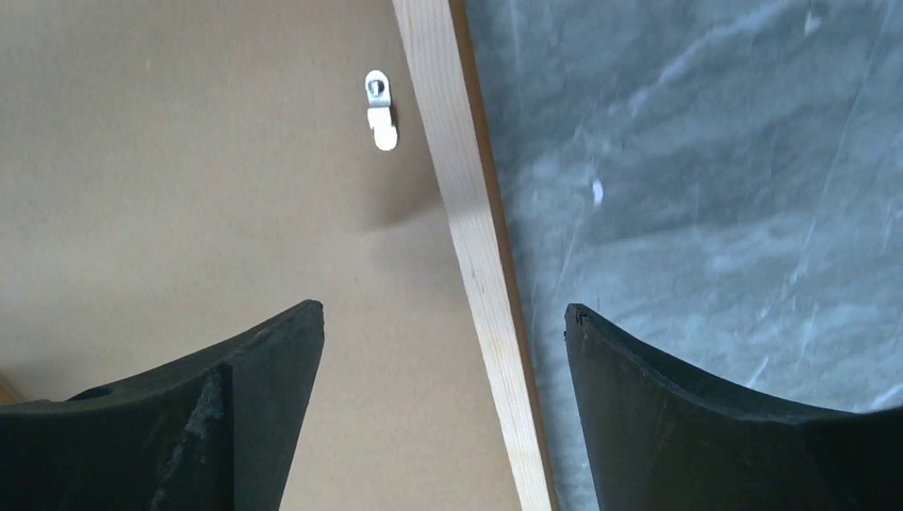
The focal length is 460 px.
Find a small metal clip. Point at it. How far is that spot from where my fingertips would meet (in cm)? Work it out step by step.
Where the fingertips would meet: at (442, 311), depth ≈ 14.9 cm
Small metal clip: at (380, 116), depth ≈ 15.4 cm
Forward = object depth - fingertip depth = 15.4 - 14.9 = 0.5 cm
Right of the fingertips ≈ -2.1 cm
Down from the fingertips ≈ -6.4 cm
Total distance = sqrt(forward^2 + right^2 + down^2) = sqrt(0.5^2 + (-2.1)^2 + (-6.4)^2) = 6.8 cm
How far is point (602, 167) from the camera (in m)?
0.15
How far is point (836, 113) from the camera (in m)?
0.13
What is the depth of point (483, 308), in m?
0.17
